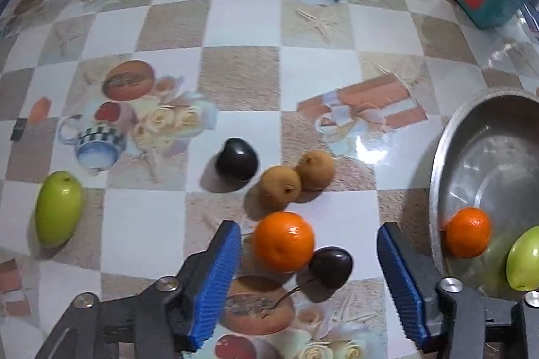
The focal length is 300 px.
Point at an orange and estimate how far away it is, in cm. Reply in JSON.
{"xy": [283, 238], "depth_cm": 15.8}
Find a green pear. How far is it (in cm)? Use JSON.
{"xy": [61, 195], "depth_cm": 15.0}
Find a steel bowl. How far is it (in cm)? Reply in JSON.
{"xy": [507, 157], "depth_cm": 23.0}
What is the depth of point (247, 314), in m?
0.166
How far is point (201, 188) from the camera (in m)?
0.194
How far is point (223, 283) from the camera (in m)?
0.090
